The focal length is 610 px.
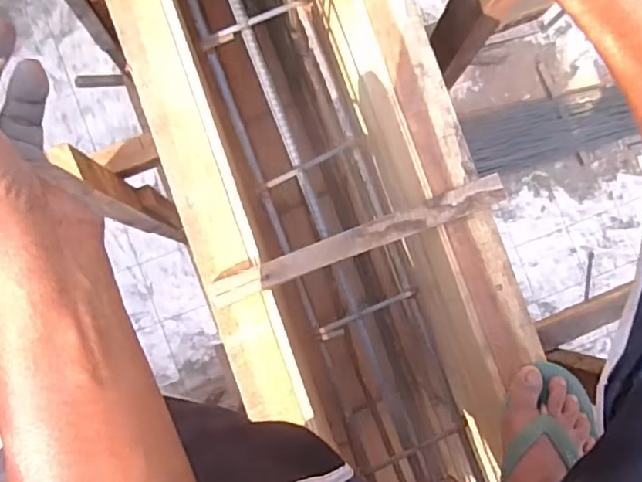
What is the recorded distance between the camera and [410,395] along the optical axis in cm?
102.5

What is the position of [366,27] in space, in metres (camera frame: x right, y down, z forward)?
(0.054, -0.251, 0.711)

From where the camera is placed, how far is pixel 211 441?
37.9 cm

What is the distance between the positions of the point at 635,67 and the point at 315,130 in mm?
827

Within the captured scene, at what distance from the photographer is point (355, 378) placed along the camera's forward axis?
1.006 metres

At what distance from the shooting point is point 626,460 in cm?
41.9

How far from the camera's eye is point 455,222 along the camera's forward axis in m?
0.688

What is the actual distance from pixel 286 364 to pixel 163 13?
1.361 ft

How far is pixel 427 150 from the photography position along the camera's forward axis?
69.0 centimetres

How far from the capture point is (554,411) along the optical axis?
0.646 meters

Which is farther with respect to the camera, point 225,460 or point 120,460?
point 225,460

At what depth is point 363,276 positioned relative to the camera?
104.2 cm

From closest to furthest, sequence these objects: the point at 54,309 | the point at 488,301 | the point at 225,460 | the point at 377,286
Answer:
the point at 54,309 < the point at 225,460 < the point at 488,301 < the point at 377,286

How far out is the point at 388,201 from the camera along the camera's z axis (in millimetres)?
895

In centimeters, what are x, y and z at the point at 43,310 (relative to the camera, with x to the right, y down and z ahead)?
(-11.5, 2.9, 26.0)

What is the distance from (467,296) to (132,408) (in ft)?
1.555

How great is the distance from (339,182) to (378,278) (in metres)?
0.177

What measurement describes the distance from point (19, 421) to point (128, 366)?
0.158ft

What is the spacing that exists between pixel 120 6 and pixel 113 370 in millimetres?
527

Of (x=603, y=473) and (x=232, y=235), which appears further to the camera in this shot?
(x=232, y=235)

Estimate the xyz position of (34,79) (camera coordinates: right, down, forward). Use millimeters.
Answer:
(-141, -80, 309)

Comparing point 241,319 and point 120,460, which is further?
point 241,319

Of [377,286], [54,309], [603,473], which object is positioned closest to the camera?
[54,309]
